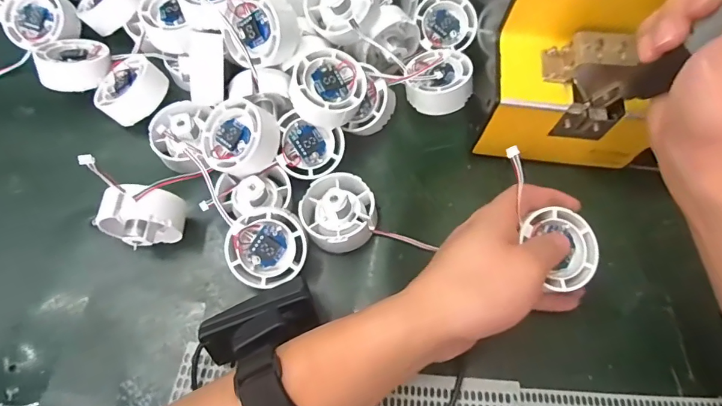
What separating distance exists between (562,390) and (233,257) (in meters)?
0.236

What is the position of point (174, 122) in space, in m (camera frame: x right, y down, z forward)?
(-0.143, -0.062, 0.333)

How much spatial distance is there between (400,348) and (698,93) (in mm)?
182

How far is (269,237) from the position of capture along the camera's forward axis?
0.983 feet

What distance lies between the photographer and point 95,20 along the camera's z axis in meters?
0.384

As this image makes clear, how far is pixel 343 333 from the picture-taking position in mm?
236

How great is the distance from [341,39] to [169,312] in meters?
0.245

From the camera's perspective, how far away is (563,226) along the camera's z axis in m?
0.293

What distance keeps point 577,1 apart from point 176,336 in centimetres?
35.0

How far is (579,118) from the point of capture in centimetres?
30.1

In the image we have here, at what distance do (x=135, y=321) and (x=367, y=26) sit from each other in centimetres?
27.8

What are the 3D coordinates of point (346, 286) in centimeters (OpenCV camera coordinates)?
(-1.1, 6.0, 31.9)

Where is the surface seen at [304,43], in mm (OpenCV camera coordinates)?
(-45, -126, 342)

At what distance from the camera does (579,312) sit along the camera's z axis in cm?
31.1

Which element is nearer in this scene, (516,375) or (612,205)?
(516,375)

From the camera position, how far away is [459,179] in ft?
1.175

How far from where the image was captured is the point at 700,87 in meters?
0.197

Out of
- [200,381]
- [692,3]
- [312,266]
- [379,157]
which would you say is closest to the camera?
[692,3]

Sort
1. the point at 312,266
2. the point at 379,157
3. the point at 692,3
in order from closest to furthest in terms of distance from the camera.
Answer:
1. the point at 692,3
2. the point at 312,266
3. the point at 379,157

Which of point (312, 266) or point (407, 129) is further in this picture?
point (407, 129)

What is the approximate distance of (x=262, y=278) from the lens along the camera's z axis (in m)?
0.300

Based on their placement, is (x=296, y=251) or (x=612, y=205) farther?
(x=612, y=205)

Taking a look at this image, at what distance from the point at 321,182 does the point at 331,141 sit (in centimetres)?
3.3
